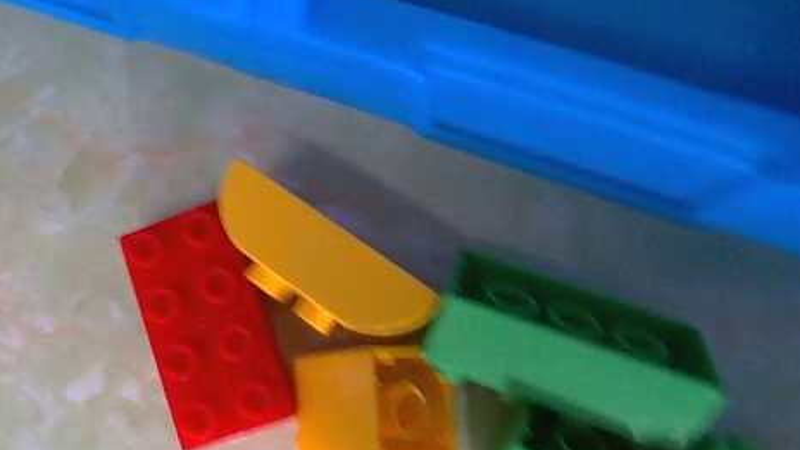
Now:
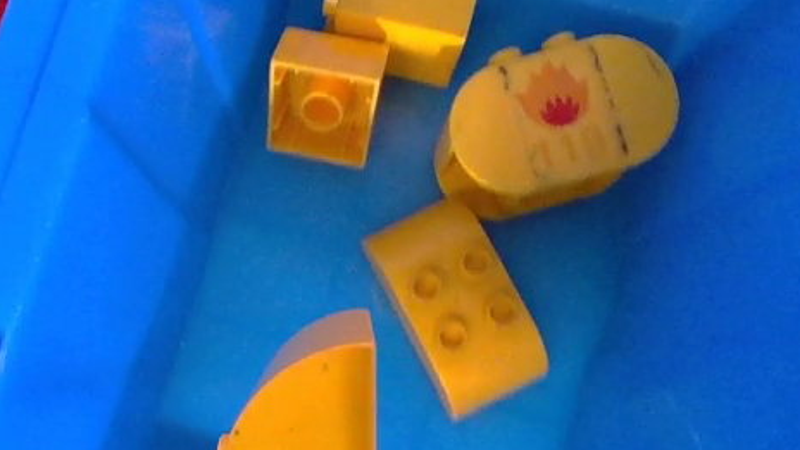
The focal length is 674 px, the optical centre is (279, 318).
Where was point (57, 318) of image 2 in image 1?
out of view
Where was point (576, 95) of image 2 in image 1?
out of view
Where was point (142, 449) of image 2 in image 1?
out of view
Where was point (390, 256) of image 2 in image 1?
out of view
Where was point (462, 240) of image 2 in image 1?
out of view
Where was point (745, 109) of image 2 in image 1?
out of view
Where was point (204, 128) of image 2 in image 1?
out of view
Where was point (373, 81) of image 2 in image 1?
out of view
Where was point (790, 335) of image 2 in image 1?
out of view
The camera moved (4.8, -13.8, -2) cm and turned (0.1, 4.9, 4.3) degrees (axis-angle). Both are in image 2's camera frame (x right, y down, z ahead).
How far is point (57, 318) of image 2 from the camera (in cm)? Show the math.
Same point in image 1: out of view, so can't triangulate
Depth by eye ≈ 12.9 cm
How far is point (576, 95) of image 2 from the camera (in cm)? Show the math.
Same point in image 1: out of view, so can't triangulate
Depth by eye ≈ 18.6 cm
